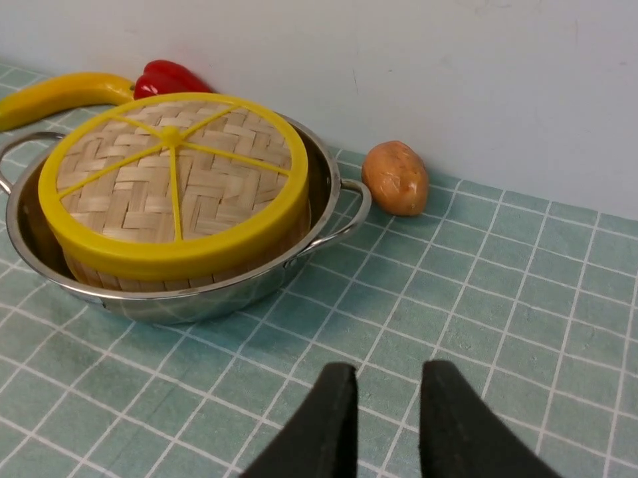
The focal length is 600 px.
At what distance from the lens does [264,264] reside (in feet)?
1.640

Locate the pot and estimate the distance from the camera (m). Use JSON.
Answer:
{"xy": [324, 192], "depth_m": 0.559}

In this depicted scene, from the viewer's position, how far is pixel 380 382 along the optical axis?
0.475 metres

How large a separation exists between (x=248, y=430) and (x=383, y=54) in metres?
0.381

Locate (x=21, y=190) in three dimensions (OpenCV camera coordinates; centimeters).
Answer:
(-25.7, -4.2, 55.1)

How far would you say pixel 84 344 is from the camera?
0.515 metres

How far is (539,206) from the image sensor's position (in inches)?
24.43

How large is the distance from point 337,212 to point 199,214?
18.2cm

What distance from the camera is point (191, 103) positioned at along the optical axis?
23.39 inches

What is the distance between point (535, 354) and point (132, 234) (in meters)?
0.337

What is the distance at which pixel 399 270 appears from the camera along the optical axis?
56.4cm

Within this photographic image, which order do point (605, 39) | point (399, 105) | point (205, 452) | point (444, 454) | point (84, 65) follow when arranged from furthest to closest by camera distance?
point (84, 65) > point (399, 105) > point (605, 39) > point (205, 452) > point (444, 454)

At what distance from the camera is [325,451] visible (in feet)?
0.273

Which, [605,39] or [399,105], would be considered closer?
[605,39]

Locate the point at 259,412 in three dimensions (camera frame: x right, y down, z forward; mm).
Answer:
(-45, 132, 460)

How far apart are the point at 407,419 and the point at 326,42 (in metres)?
0.389

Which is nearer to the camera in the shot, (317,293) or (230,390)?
(230,390)

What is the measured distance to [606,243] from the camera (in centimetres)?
57.3
